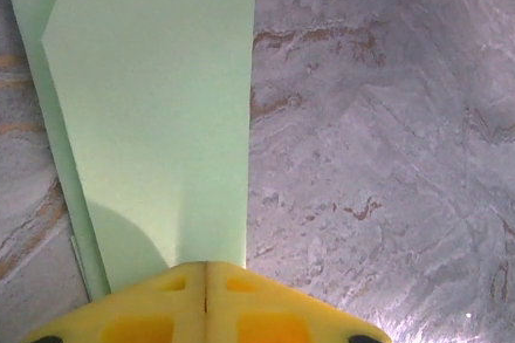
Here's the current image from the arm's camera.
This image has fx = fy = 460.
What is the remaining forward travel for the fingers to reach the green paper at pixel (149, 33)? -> 21 mm
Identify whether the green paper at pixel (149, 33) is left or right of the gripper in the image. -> Left
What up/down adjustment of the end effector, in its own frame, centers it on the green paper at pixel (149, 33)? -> Up 47 mm
